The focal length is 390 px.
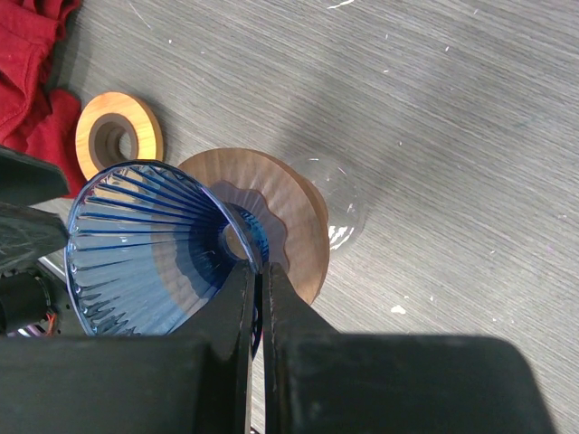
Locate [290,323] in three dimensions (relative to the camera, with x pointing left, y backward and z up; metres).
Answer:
(0.000, -0.085, -0.023)

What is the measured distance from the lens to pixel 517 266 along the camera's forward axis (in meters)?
0.286

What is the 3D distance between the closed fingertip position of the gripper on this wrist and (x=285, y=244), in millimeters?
38

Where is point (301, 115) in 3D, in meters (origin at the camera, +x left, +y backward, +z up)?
(-0.009, -0.322, 0.083)

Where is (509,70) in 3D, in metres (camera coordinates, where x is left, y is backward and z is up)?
(-0.147, -0.270, 0.098)

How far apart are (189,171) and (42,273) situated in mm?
359

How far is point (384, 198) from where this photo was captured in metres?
0.310

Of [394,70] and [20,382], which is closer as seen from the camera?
[20,382]

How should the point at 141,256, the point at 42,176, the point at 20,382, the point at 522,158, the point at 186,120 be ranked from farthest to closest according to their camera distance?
the point at 186,120 → the point at 522,158 → the point at 141,256 → the point at 42,176 → the point at 20,382

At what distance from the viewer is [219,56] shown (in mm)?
339

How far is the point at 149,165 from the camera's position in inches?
5.45

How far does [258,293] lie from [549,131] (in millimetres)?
248

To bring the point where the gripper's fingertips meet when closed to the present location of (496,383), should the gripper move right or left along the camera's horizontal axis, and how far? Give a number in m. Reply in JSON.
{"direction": "right", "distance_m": 0.029}

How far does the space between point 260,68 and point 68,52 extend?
22.2 cm

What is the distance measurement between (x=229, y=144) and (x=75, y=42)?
20.7 cm

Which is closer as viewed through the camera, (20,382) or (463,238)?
(20,382)

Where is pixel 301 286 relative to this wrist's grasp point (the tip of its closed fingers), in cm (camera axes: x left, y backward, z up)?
(-1.8, -3.7, -1.3)

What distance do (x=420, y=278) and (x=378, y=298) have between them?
37mm

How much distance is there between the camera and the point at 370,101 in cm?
30.2

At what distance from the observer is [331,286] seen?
13.19 inches

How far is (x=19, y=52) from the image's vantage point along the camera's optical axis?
1.157ft

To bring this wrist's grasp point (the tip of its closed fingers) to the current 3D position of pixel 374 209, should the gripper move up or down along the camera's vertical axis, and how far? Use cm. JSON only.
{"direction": "up", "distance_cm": 2.6}

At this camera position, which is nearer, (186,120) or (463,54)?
(463,54)

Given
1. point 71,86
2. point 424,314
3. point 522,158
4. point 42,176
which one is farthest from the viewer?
point 71,86

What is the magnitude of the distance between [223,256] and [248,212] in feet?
0.089

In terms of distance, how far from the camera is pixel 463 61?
0.278 meters

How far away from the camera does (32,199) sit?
6.29 inches
